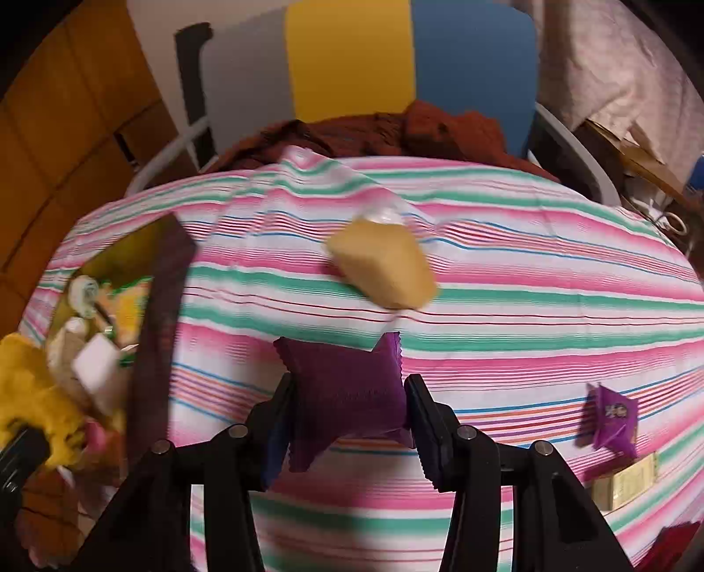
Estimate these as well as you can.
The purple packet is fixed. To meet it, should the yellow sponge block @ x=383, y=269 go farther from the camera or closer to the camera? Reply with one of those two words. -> closer
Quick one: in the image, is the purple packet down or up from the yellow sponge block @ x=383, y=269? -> down
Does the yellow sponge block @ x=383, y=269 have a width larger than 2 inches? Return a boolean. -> True
